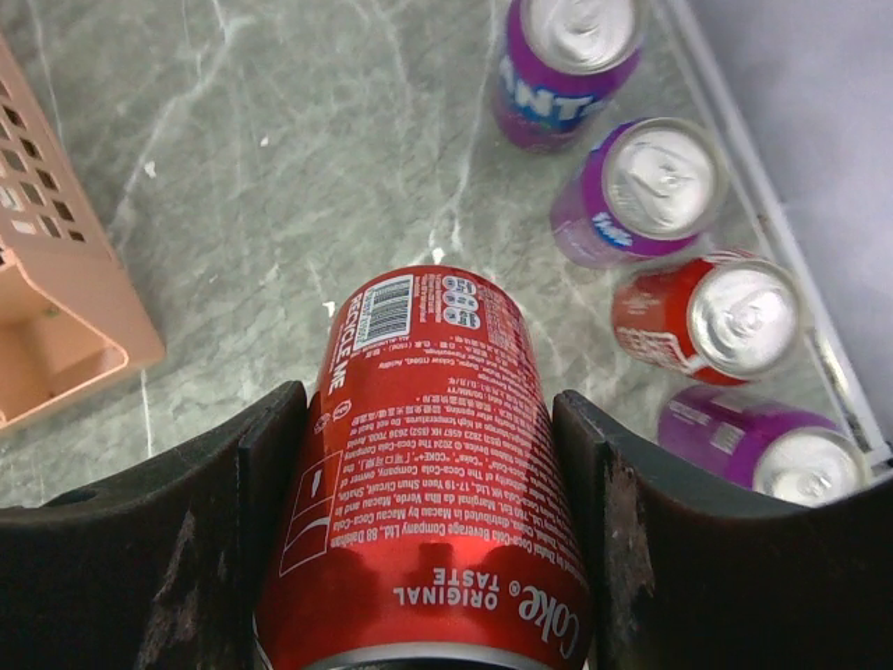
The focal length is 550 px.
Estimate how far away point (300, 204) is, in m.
0.354
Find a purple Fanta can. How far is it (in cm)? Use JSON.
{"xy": [572, 49], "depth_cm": 24.1}
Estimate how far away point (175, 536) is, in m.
0.071
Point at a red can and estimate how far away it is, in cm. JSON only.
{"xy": [717, 317], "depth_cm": 24.5}
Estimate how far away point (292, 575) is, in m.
0.093
